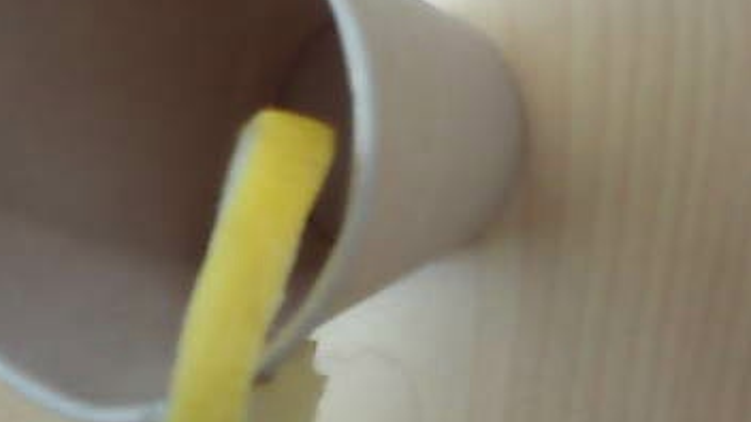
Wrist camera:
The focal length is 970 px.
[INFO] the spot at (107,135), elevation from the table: 3.0 inches
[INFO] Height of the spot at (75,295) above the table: 3.5 inches
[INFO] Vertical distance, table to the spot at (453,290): 0.0 inches
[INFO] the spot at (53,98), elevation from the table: 3.4 inches
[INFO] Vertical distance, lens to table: 7.3 inches
